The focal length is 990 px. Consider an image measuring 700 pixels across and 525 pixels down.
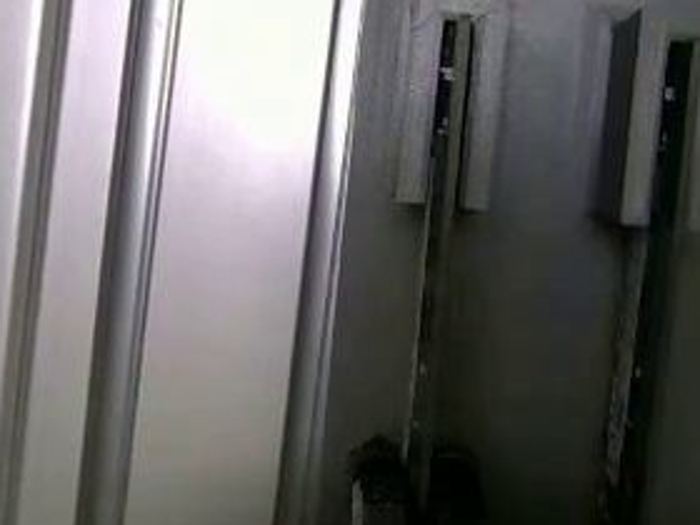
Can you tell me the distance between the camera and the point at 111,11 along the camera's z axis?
0.613 ft

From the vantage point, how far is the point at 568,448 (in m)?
0.185

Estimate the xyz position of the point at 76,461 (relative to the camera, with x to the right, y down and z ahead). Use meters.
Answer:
(-0.054, 0.039, 0.196)

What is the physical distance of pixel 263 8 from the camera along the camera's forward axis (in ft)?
0.610

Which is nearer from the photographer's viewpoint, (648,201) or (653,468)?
(648,201)

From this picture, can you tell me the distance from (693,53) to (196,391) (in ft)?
0.360

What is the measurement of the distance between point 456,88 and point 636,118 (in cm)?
3.0

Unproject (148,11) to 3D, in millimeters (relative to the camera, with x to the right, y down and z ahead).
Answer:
(-39, -49, 189)

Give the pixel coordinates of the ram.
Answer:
(428, 291)

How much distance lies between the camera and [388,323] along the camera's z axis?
18.4cm

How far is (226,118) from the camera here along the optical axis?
0.188m

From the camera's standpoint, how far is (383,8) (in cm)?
17.9

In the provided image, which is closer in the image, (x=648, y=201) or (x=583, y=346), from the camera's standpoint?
(x=648, y=201)

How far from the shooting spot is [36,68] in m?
0.189

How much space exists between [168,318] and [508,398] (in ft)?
0.218

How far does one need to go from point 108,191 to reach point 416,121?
0.216ft

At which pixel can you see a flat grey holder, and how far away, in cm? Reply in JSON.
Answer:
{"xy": [531, 406], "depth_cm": 18.4}

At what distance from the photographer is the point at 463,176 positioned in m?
0.161
